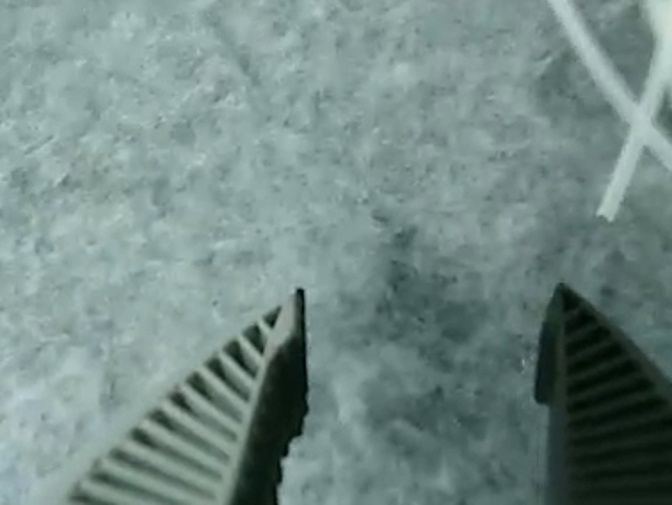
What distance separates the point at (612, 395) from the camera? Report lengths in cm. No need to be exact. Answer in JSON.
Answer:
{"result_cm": 11}
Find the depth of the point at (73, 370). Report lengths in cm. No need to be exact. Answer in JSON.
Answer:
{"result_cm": 17}
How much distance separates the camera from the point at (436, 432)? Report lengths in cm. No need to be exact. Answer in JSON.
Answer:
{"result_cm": 15}
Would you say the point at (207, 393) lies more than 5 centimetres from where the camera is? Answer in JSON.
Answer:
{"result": true}
